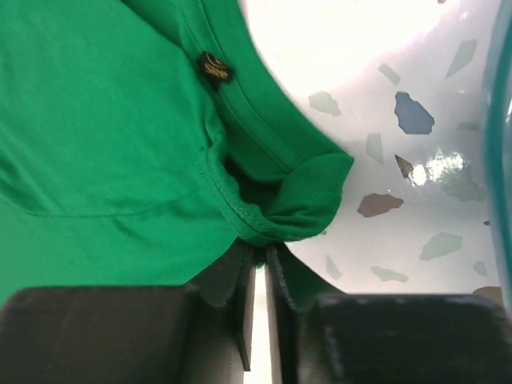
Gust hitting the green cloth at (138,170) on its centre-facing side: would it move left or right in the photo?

Left.

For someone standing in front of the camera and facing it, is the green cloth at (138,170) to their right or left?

Right.

